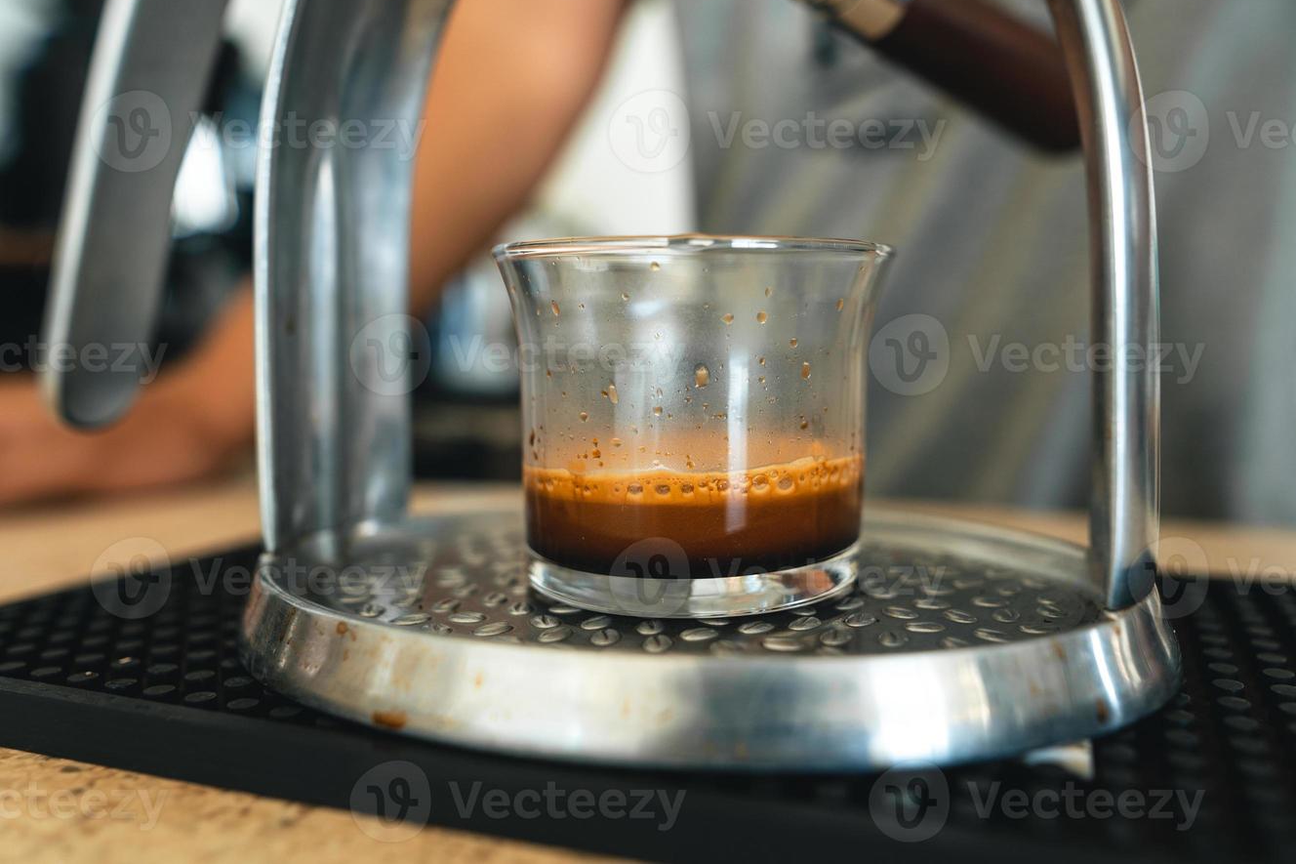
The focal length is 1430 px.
Give me the range from the camera to the dark espresso liquid.
a: 0.39 m
b: 0.28 m
b
How far away does the metal stand base ring sit from the point where this was shot?
a: 0.13 m
b: 0.24 m
c: 0.41 m
b
Of the two, the wooden portafilter handle and pixel [1117, 586], which one is farther back?
a: the wooden portafilter handle
b: pixel [1117, 586]
a
What's nearer the camera in this picture, pixel [390, 203] or the glass espresso cup?
a: pixel [390, 203]
b: the glass espresso cup
b
How long would a straight line from pixel [390, 203] to the wooden portafilter handle located at [940, 34] be?
a: 0.64 m
b: 1.39 m
c: 0.14 m
d: 0.30 m
c
I need to know which is nearer the camera, pixel [776, 678] or pixel [1024, 550].
a: pixel [776, 678]
b: pixel [1024, 550]
a
